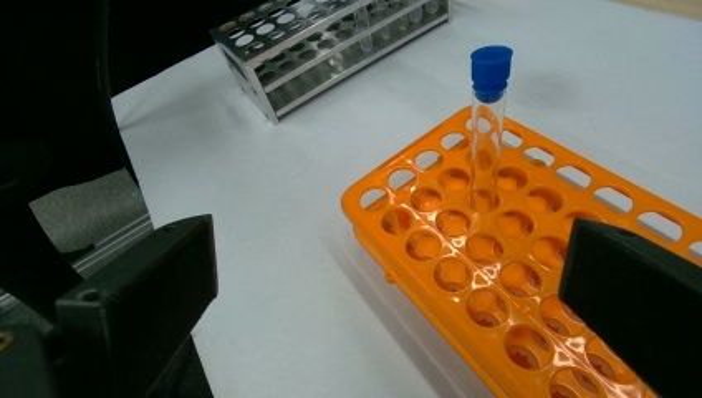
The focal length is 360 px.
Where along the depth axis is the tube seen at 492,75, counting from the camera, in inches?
5.7 in
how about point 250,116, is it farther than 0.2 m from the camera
yes
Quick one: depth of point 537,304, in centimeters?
16.1 cm
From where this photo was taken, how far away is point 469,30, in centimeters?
39.8 cm
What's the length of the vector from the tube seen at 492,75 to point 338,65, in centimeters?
26.1 cm
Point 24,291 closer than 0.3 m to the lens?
no
